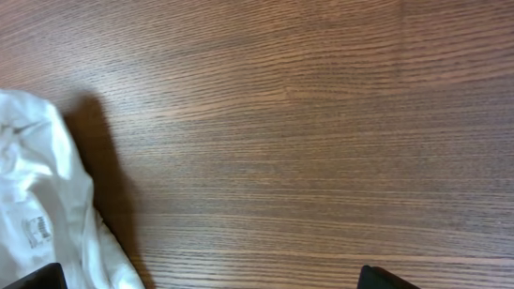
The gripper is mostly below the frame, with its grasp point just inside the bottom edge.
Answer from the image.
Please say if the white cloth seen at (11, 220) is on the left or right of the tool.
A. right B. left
B. left
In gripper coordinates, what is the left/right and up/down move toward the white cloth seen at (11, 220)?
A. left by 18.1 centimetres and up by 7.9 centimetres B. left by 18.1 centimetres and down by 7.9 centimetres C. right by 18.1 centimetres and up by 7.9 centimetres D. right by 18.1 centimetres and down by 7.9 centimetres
B. left by 18.1 centimetres and down by 7.9 centimetres
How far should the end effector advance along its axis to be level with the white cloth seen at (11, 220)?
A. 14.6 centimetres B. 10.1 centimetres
A. 14.6 centimetres
